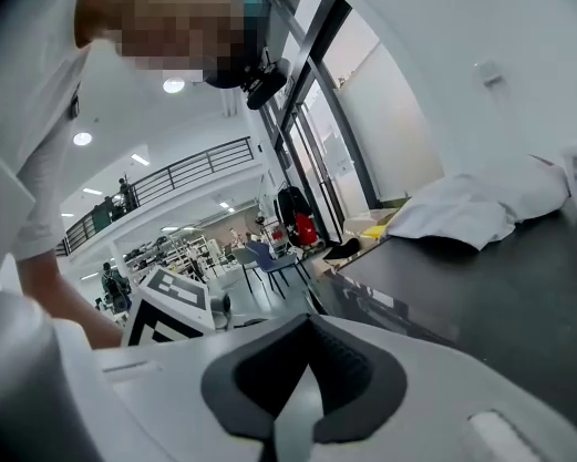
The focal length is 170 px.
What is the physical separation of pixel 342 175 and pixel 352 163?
28.4 centimetres

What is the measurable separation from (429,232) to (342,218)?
7.236ft

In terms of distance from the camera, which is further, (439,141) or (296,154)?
(296,154)

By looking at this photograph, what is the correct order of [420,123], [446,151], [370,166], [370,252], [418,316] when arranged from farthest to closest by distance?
[370,166]
[420,123]
[446,151]
[370,252]
[418,316]

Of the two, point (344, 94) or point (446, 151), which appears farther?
point (344, 94)

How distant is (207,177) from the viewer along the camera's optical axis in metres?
4.449

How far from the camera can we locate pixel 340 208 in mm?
2275

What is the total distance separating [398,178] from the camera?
1.212 metres

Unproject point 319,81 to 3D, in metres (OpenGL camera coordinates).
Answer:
(0.289, 1.621, -1.447)

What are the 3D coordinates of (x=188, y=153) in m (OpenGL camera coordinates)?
(-3.004, 2.293, -4.473)

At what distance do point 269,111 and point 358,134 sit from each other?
3.071 metres

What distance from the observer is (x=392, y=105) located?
947 mm

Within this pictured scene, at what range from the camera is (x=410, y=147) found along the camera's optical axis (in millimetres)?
984

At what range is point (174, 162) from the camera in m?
4.383

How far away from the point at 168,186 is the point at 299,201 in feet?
13.254

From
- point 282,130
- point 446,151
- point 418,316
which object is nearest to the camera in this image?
point 418,316

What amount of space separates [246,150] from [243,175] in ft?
2.793

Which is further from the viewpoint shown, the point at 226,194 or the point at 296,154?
the point at 226,194

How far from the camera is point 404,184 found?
117.1cm

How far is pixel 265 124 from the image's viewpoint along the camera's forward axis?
3833mm

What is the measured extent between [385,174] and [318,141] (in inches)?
44.95

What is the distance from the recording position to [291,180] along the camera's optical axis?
3.724 meters

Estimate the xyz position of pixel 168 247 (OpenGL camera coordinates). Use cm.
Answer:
(-352.3, -46.6, -446.4)
